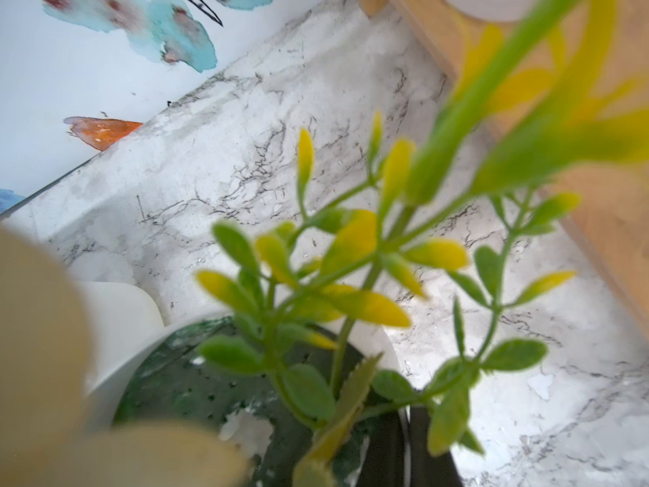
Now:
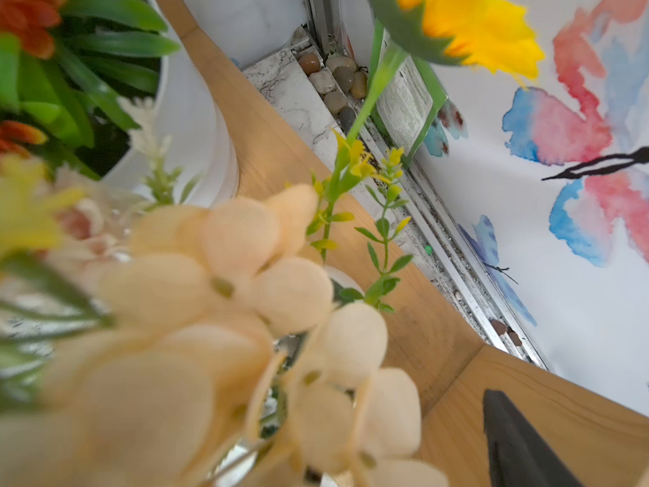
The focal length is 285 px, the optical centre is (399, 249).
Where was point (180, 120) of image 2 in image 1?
out of view
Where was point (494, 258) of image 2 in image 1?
out of view
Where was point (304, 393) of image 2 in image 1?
moved
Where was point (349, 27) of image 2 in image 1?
out of view
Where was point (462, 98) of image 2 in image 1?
out of view
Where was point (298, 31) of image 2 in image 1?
out of view
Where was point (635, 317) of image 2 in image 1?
out of view
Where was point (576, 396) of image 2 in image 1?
out of view
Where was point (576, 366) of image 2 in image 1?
out of view
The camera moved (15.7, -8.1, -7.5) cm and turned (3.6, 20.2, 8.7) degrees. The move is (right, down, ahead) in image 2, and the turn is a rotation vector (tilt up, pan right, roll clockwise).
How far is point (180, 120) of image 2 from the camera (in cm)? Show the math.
Match in image 1: out of view, so can't triangulate
Depth by eye ≈ 12.7 cm
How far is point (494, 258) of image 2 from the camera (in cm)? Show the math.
Match in image 1: out of view, so can't triangulate
Depth by eye ≈ 32.7 cm
